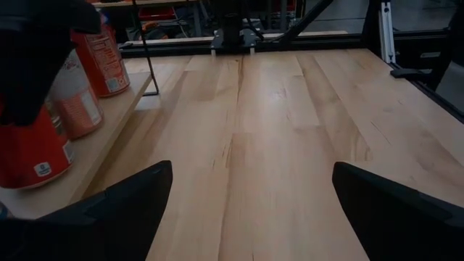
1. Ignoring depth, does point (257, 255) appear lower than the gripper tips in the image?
yes
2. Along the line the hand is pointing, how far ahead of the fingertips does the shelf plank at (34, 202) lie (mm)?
about 79 millimeters
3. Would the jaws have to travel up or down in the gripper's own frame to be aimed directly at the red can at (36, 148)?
down
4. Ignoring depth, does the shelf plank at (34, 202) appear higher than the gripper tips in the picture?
no
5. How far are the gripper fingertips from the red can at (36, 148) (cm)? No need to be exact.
about 21 centimeters
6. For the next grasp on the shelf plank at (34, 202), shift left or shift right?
left
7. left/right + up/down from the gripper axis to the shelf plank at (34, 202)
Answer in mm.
left 191 millimeters; down 76 millimeters
